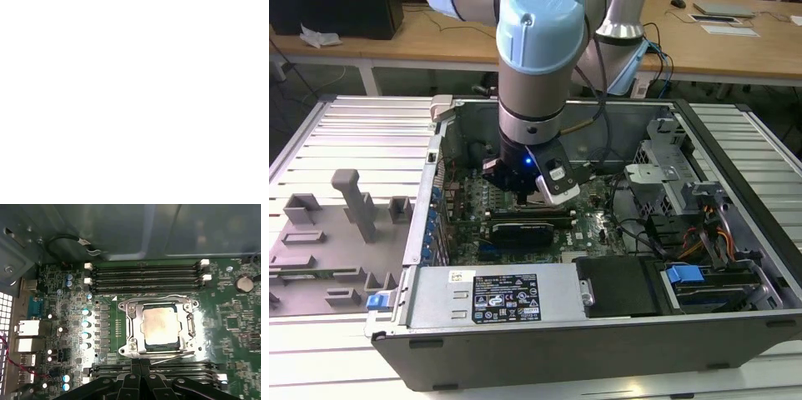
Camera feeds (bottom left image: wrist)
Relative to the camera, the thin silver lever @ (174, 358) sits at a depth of 0.195 m.
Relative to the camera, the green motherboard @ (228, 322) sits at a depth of 0.204 m.
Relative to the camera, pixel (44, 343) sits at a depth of 0.201 m.
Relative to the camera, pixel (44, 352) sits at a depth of 0.200 m.
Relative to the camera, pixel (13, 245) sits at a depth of 0.142 m.
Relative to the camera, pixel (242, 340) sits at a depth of 0.199 m.
